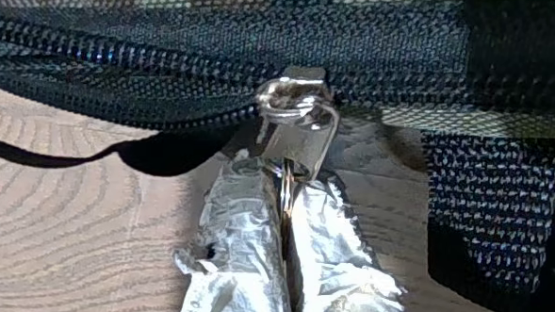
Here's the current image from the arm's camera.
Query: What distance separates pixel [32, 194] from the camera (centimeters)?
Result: 32.3
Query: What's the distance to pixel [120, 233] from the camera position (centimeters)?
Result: 30.1
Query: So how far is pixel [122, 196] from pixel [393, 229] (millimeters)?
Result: 135
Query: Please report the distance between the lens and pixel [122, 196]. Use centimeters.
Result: 29.8
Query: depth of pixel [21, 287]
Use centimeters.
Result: 33.7
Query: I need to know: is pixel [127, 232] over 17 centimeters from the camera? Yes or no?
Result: yes
